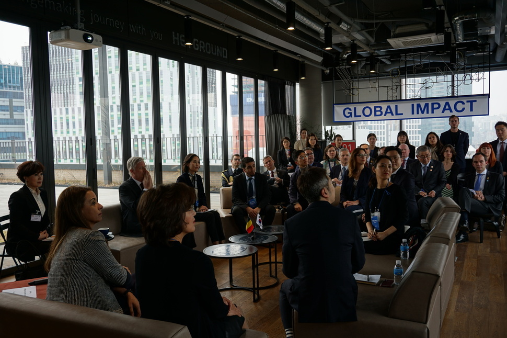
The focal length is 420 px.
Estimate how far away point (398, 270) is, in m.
3.262
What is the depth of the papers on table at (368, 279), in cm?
320.3
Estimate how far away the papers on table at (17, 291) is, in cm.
286.1
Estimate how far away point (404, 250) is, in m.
3.727
